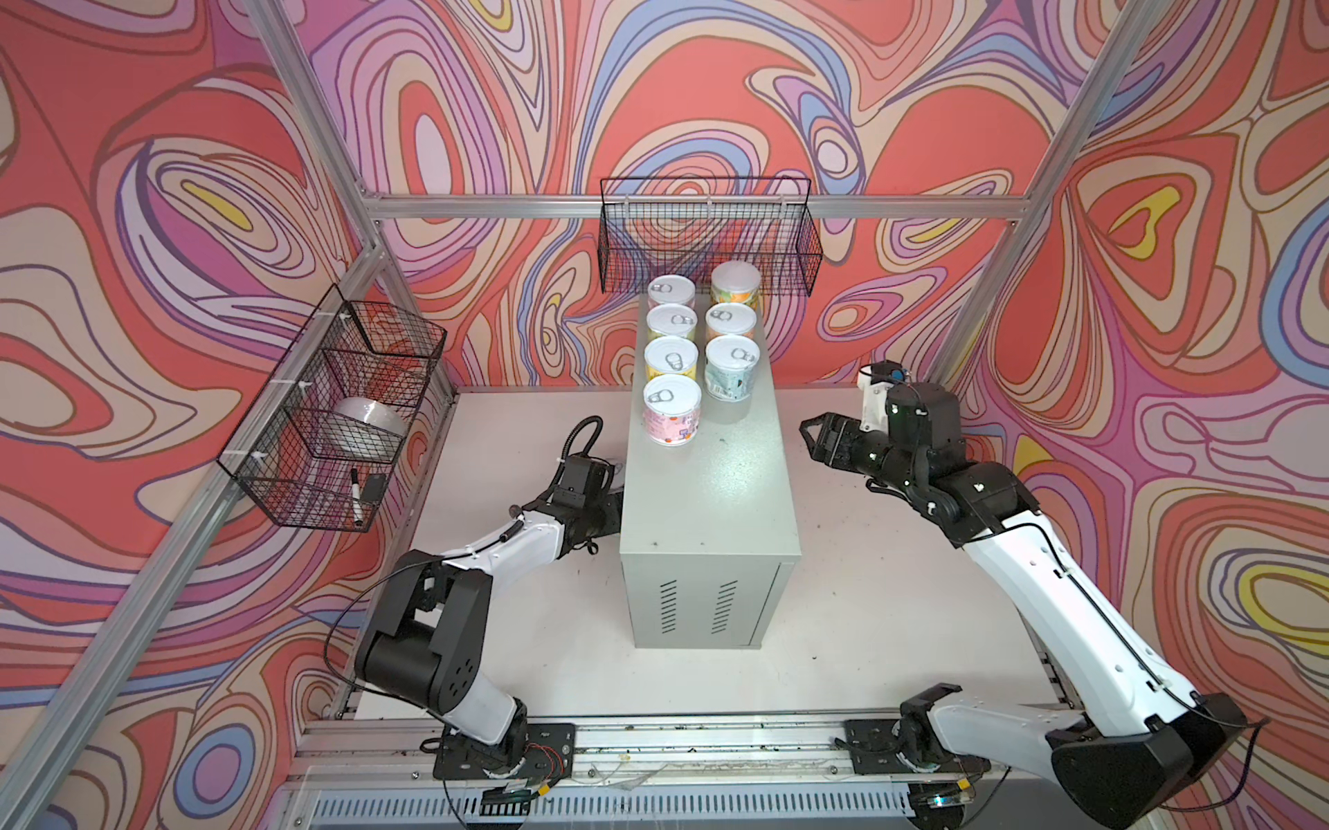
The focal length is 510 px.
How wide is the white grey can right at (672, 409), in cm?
7.3
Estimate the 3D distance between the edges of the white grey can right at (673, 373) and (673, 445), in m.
0.096
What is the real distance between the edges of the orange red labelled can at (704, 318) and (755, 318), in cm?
7.6
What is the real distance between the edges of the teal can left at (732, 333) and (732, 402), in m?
0.102
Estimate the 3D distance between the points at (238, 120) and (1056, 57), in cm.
117.8
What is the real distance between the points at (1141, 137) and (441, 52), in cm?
103.1
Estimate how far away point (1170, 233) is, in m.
0.680
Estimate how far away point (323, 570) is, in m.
0.825
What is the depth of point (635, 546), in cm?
58.4
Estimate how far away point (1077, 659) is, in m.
0.400
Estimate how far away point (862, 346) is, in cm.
120.7
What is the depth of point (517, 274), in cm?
104.9
